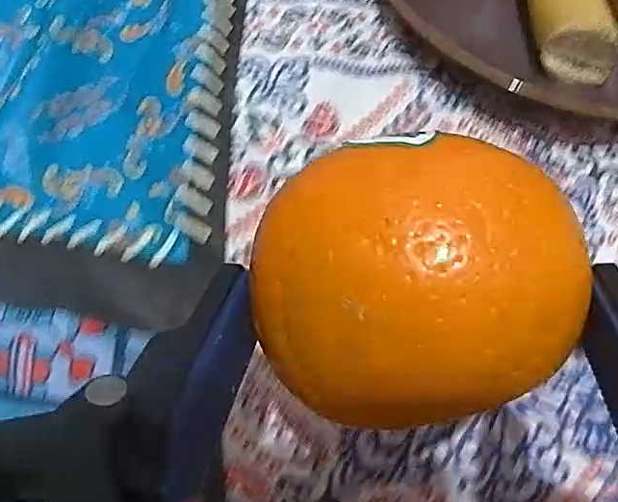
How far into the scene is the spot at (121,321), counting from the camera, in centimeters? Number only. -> 18.7
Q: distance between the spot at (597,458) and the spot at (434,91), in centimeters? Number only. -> 15.8
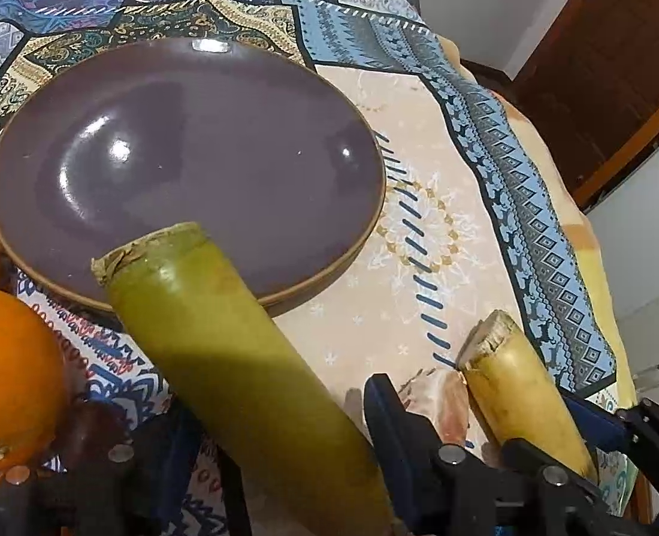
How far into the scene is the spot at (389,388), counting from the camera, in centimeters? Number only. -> 10.7
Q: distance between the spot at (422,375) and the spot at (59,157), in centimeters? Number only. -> 19.5
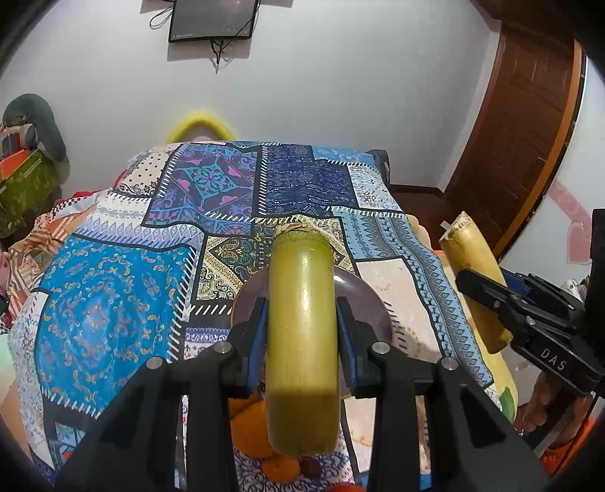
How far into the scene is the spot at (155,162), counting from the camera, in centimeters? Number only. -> 39.1
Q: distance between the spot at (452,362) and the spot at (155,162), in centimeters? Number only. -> 53.1
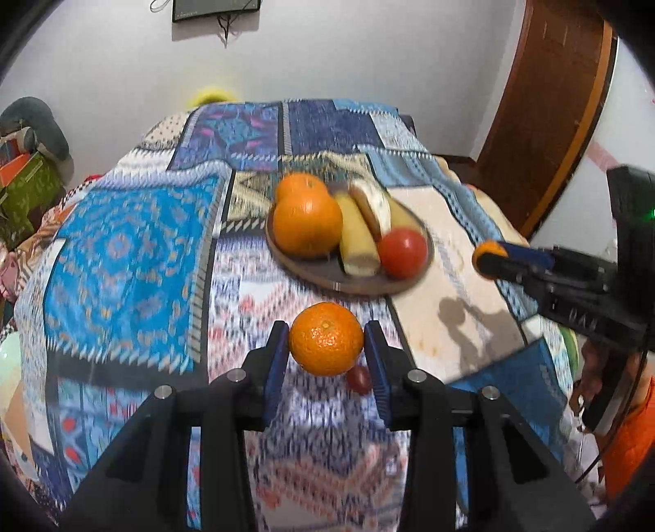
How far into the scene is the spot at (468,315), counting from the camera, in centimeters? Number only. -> 24.2
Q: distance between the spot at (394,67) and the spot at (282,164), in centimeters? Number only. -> 130.6
